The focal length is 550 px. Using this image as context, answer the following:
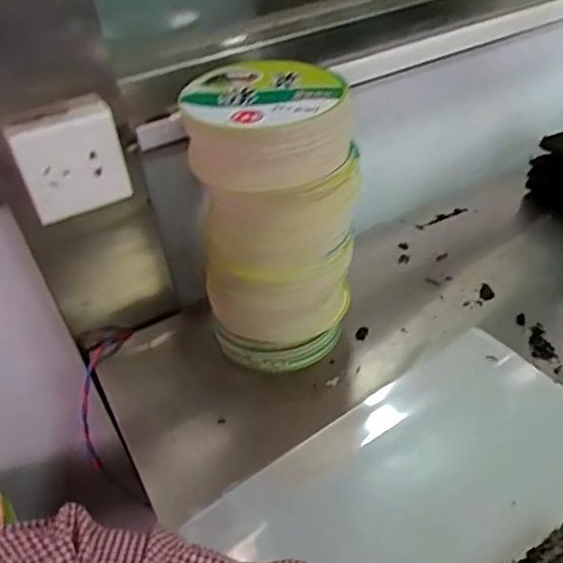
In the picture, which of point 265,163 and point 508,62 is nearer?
point 265,163

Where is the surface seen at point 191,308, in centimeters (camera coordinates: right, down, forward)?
(-12.3, 3.7, 76.2)

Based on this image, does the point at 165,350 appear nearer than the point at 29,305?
No

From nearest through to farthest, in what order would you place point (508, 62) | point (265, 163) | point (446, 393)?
point (265, 163)
point (446, 393)
point (508, 62)

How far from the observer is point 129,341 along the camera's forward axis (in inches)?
25.72

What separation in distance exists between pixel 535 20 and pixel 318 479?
65.1 cm

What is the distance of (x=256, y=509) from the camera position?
0.528m

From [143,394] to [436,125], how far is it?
526mm

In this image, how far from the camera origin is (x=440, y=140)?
0.783 meters

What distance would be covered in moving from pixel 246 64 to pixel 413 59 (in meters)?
0.249

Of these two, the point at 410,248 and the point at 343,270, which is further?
the point at 410,248

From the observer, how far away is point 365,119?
2.186ft

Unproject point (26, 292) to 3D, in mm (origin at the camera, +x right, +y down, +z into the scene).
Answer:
(-258, 11, 564)

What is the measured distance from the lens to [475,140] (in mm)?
839

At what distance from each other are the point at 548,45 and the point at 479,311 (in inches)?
17.39

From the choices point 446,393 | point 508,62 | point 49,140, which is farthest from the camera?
point 508,62

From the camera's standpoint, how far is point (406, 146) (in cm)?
74.5

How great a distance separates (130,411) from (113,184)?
314mm

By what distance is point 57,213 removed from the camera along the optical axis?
51.9 centimetres

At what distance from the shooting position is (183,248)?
30.93 inches

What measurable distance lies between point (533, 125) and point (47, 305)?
0.800 metres

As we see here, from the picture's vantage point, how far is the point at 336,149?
45.1cm

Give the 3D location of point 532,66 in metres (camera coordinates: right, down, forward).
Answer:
(0.369, -0.315, 0.805)
